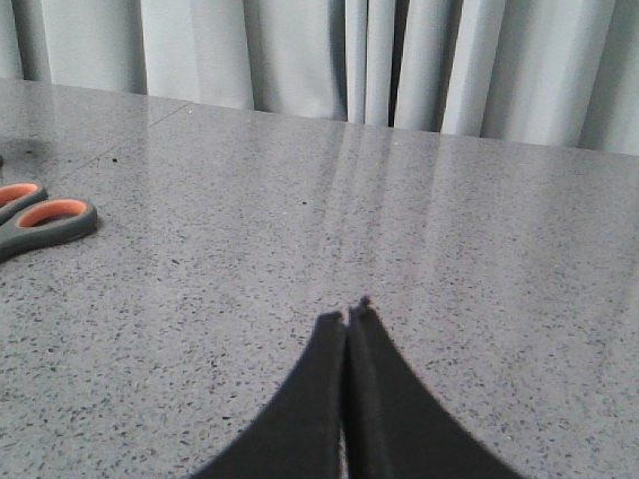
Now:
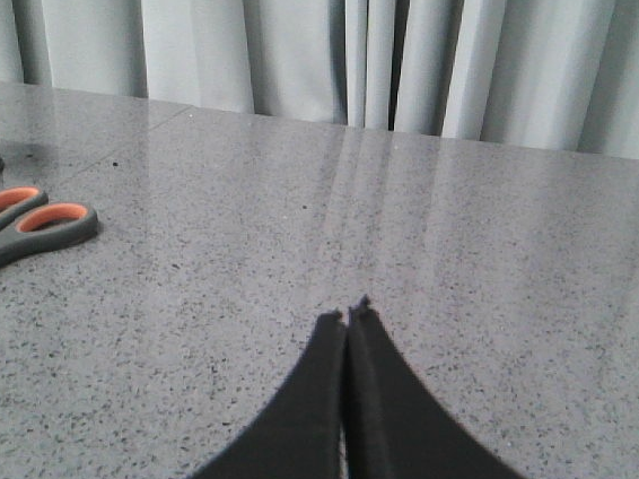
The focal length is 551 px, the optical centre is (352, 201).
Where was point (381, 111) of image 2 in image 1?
[380, 107]
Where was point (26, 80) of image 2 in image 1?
[25, 77]
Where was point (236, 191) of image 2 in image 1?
[236, 187]
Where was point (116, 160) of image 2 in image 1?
[116, 157]
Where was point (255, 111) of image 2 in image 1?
[255, 107]
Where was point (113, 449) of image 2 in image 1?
[113, 442]
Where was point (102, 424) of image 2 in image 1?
[101, 418]
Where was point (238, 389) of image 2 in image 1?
[238, 383]
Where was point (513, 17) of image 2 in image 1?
[513, 14]
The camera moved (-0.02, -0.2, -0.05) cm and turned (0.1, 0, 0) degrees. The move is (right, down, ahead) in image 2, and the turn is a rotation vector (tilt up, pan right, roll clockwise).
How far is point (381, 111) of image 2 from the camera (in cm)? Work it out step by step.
Match in image 1: (380, 107)
Lens distortion: small
With the camera's turn undone = (380, 107) rotated by (-0.1, 0, 0) degrees = (380, 108)
Parallax in y = 108 − 111 = -3 px, too small to triangulate
Depth by eye ≈ 67.8 cm
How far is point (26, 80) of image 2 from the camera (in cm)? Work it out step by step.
Match in image 1: (25, 77)
Lens distortion: small
With the camera's turn undone = (25, 77) rotated by (-0.1, 0, 0) degrees = (25, 78)
Parallax in y = 78 − 80 = -2 px, too small to triangulate
Depth by eye ≈ 70.4 cm
